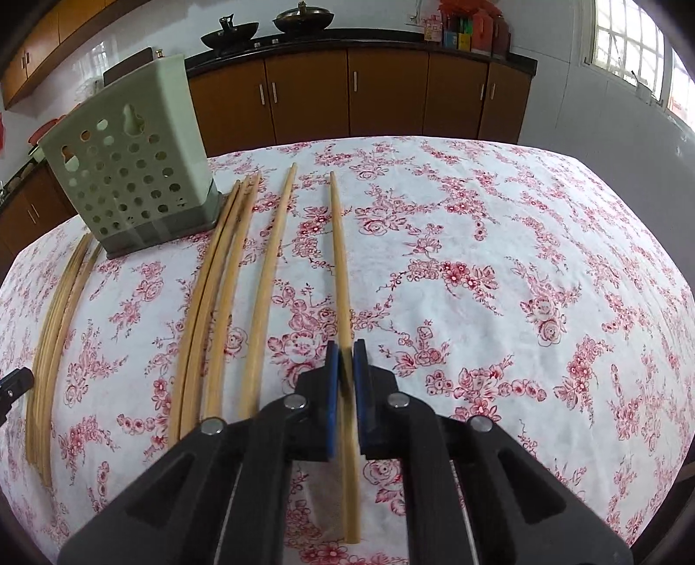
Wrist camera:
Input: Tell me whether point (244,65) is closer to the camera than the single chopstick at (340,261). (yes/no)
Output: no
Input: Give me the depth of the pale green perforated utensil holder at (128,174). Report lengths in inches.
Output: 5.4
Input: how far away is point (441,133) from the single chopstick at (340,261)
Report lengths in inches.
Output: 59.9
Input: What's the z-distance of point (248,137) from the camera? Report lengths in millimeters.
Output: 1136
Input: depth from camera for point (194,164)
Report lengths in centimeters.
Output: 16.3
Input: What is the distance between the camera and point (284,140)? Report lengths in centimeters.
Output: 119.9
